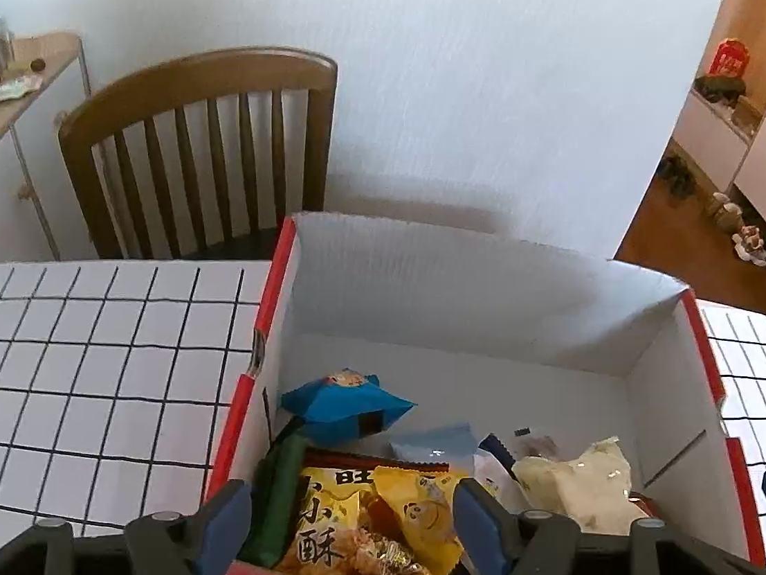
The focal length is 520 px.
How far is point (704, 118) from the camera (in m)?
2.001
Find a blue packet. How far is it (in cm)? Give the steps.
Pixel: (344, 404)
Opposite edges: (336, 375), (359, 438)
Size in pixels = sqrt((359 - 336)^2 + (438 - 375)^2) = 67 px
Actual size ≈ 3.9 cm
Distance from the camera = focal length * actual size / size in pixels = 520 * 3.9 / 67 = 30.3 cm
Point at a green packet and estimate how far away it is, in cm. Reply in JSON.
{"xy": [279, 501], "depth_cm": 25.0}
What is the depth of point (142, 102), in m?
0.647
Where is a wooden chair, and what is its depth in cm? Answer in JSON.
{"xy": [221, 161], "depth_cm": 81.6}
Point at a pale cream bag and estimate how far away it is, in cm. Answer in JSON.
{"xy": [580, 483], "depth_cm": 24.6}
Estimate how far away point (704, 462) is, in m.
0.260
